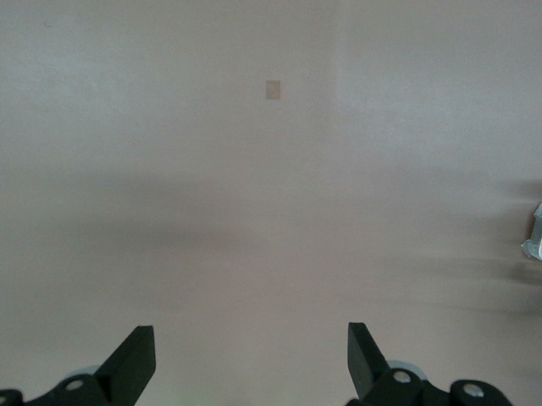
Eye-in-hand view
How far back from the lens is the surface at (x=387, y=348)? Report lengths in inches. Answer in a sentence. Measured from the camera, the surface at (x=387, y=348) is 24.5 inches away.
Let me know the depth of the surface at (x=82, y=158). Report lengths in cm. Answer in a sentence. The surface at (x=82, y=158) sits 55.7 centimeters from the camera.
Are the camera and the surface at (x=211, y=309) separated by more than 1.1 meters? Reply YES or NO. NO
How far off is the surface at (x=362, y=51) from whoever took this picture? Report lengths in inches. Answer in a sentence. From the viewpoint of this photo, the surface at (x=362, y=51) is 20.4 inches away.
